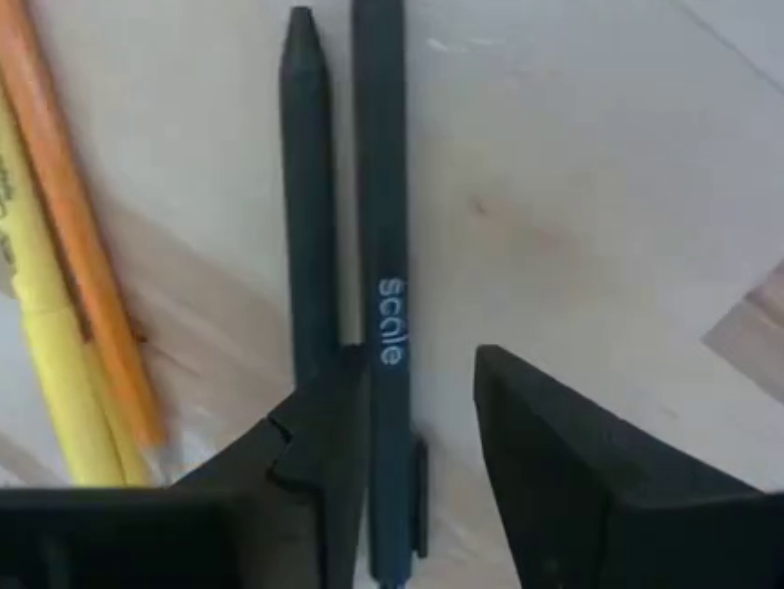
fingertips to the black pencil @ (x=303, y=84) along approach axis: 0.020 metres
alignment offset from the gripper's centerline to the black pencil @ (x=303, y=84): left by 0.023 metres, up by 0.049 metres
